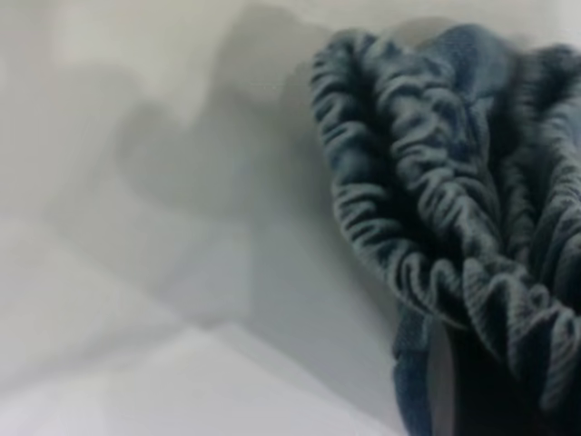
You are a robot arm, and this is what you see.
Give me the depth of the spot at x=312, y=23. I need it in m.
0.195 m

